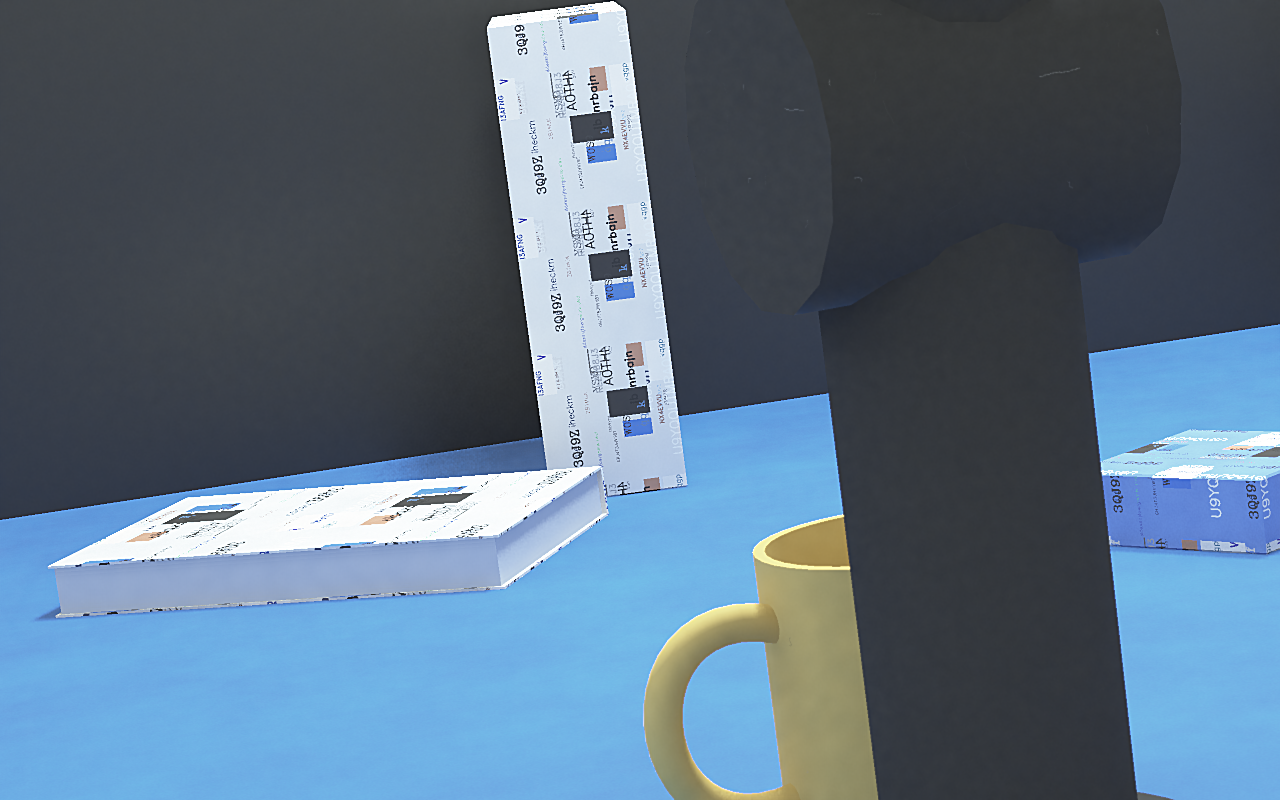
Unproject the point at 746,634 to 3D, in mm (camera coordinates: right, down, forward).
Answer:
(27, 59, 787)

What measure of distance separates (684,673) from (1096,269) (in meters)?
0.862

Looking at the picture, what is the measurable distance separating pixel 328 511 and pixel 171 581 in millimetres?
84

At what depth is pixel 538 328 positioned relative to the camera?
136.9 cm

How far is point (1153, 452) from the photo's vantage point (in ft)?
3.840

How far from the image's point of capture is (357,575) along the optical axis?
48.56 inches

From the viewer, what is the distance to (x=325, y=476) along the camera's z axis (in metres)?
1.540

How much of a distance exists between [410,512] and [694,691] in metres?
0.297

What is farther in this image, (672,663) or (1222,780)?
(1222,780)

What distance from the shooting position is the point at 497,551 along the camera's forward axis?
1.215 meters

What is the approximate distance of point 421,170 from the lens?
1.547 m

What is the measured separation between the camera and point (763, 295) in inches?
26.14

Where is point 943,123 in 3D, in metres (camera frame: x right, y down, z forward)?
(0.061, -0.055, 0.627)

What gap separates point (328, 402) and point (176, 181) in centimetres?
13.2

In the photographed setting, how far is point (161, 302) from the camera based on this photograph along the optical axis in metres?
1.536

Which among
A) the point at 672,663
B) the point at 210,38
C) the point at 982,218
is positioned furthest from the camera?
the point at 210,38

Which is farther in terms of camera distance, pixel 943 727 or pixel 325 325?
pixel 325 325

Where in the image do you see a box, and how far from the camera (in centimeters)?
[1197, 493], 111.6 centimeters
